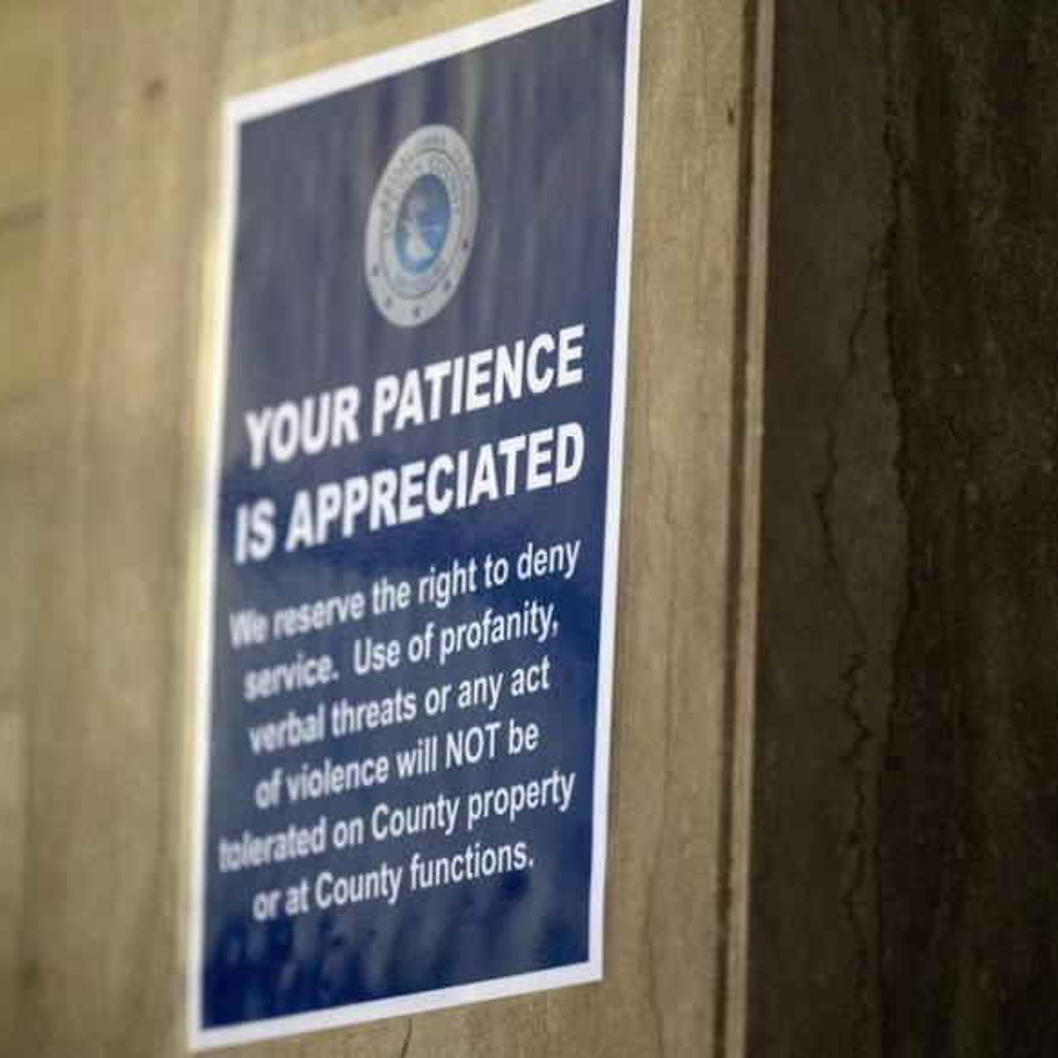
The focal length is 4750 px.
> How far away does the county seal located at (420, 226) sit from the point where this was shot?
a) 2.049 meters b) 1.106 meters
a
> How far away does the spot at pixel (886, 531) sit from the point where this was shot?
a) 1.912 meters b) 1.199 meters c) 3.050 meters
a
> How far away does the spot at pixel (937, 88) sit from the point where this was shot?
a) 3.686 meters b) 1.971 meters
b
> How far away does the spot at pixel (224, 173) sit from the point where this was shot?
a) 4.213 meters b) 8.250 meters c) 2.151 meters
c
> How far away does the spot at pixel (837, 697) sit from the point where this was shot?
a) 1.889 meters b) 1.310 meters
a
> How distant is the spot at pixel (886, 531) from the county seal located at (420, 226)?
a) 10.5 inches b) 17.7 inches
a
